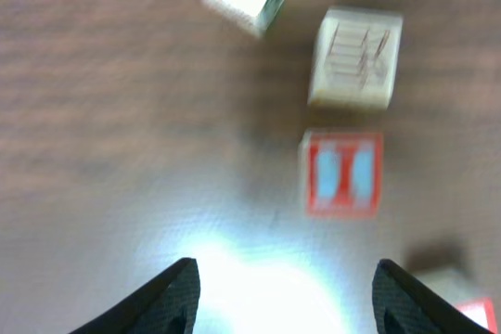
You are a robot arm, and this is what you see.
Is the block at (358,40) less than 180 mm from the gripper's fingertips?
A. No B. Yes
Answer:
B
